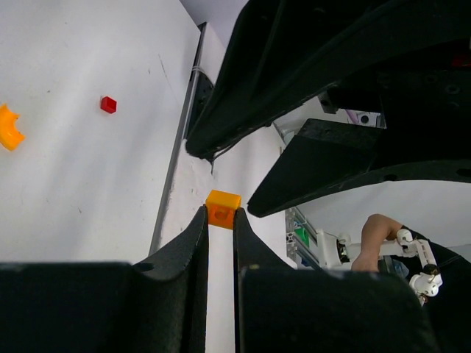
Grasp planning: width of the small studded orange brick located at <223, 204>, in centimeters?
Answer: Approximately 1.5 centimeters
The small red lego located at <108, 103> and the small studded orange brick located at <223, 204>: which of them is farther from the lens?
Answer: The small red lego
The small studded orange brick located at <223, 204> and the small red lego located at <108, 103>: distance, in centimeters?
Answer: Approximately 30.3 centimeters
